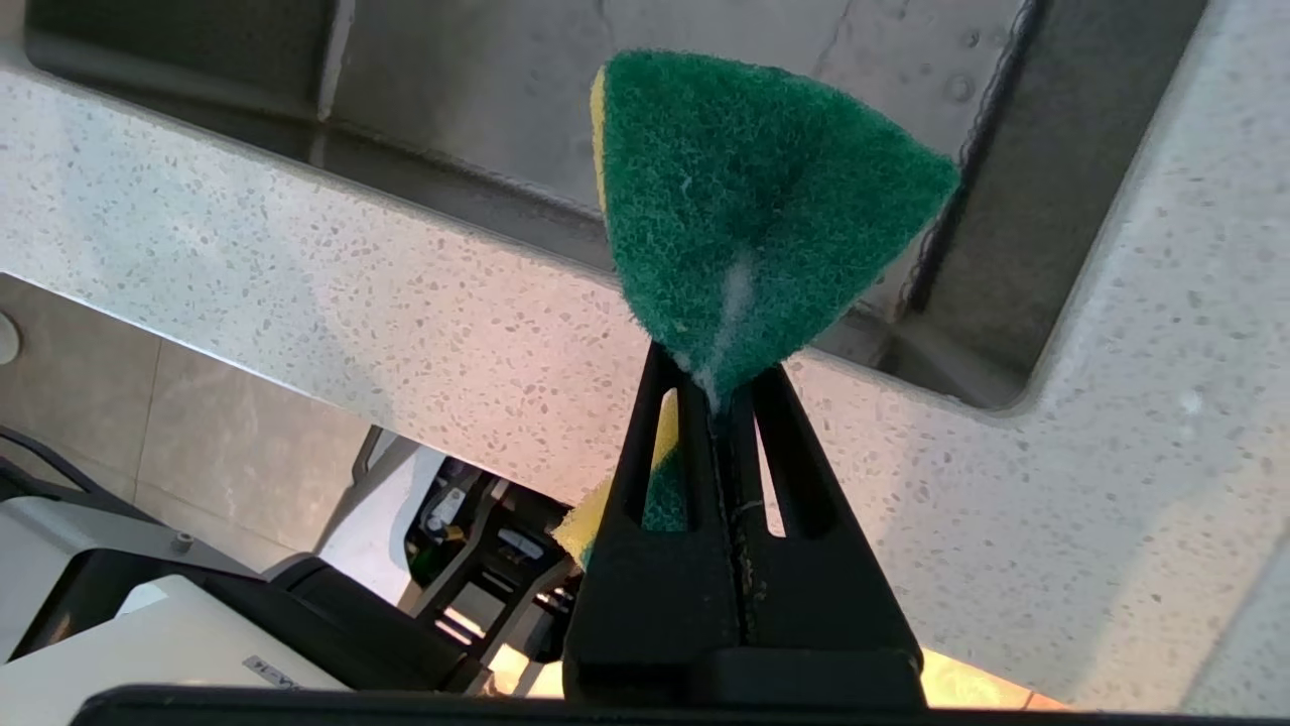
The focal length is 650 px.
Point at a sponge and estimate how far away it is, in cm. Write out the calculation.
Pixel: (752, 218)
Edge pixels: (634, 50), (851, 307)
Apparent size = sqrt((851 - 634)**2 + (307 - 50)**2) = 336 px
True size ~ 5.1 cm
Distance = focal length * true size / apparent size = 650 * 5.1 / 336 = 9.9 cm
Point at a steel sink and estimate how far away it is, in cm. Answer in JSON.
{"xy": [704, 39], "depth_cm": 44.9}
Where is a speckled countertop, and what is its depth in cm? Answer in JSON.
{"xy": [422, 332], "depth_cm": 29.4}
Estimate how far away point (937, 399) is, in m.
0.262
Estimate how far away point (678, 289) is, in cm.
10.0
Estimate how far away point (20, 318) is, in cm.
143.7
